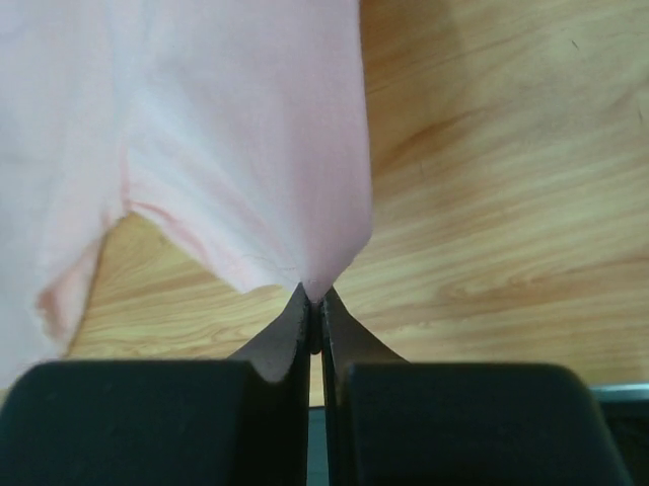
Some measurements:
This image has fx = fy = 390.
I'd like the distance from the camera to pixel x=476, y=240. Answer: 20.6 centimeters
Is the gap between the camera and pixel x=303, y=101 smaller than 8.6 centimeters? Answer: No
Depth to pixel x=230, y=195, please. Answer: 23.6 centimeters
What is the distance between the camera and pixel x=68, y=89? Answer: 24.8 centimeters
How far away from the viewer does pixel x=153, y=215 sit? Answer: 26.9 centimeters
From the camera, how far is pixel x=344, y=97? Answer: 19.4 centimeters
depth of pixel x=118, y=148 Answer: 25.4 centimeters
